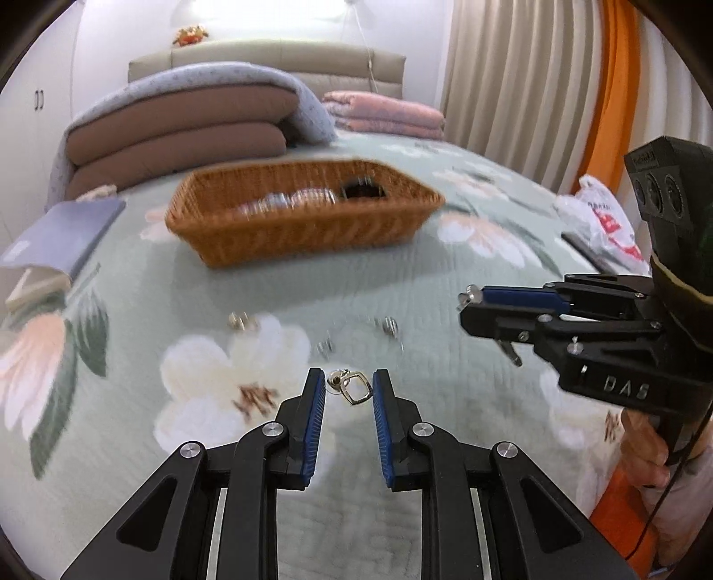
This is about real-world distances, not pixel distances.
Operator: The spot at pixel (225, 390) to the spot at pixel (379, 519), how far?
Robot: 12 centimetres
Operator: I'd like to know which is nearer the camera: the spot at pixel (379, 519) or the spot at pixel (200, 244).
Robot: the spot at pixel (379, 519)
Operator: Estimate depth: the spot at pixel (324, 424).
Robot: 15 centimetres
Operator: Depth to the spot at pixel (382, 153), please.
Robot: 73 centimetres
